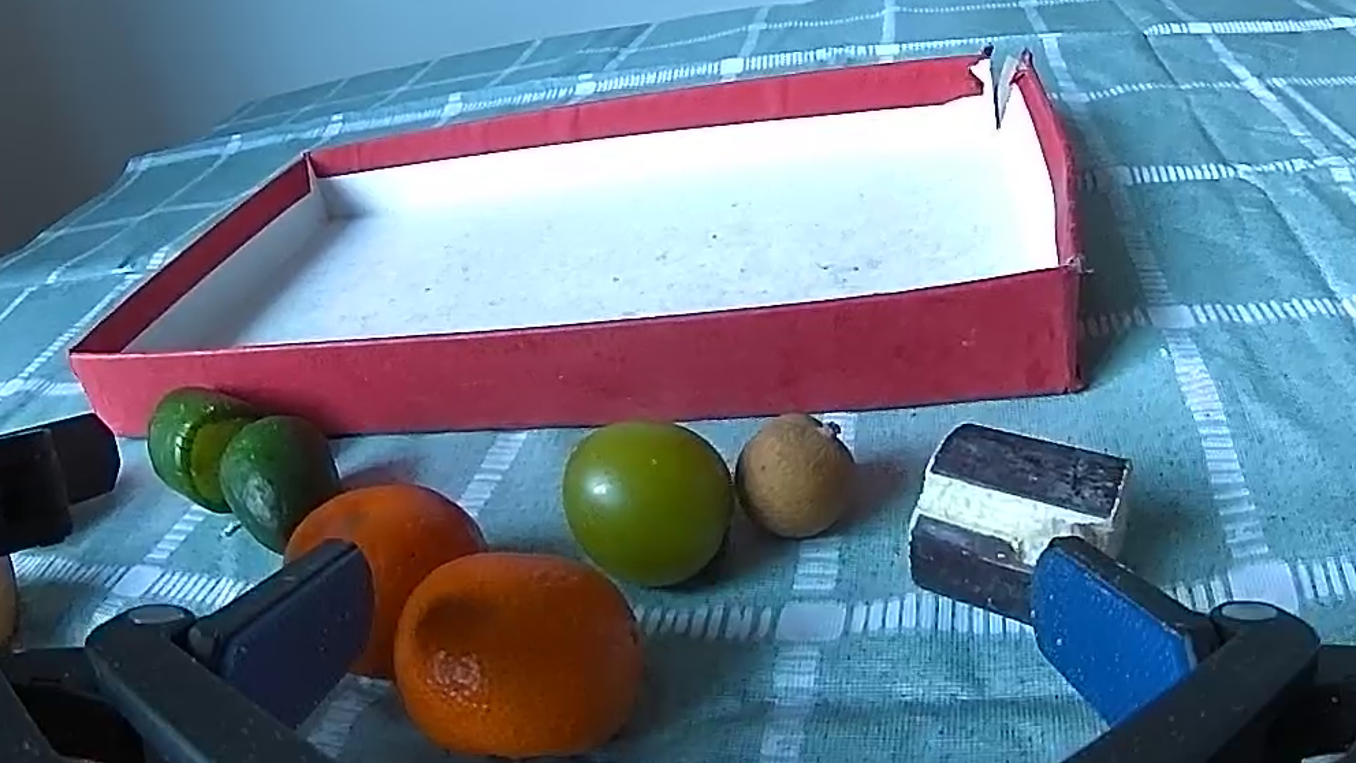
Q: What does the small tan longan measure across?
A: Approximately 2.5 centimeters.
Q: Estimate the round green tomato-like fruit's real width, not how big it looks in the image.
A: Approximately 3.5 centimeters.
Q: What's the straight distance from the round green tomato-like fruit @ (648, 502) over to the small tan longan @ (794, 475)?
A: My estimate is 3.1 centimeters.
